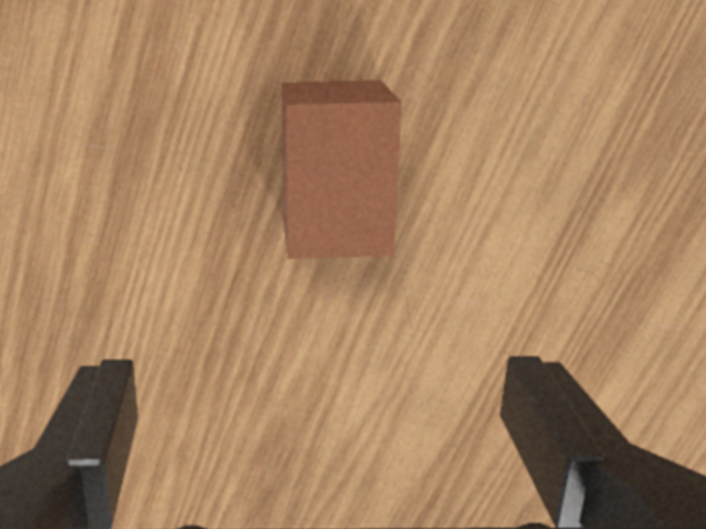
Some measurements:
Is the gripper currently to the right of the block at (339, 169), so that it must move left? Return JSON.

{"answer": false}

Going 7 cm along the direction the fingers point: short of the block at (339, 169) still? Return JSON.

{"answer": true}

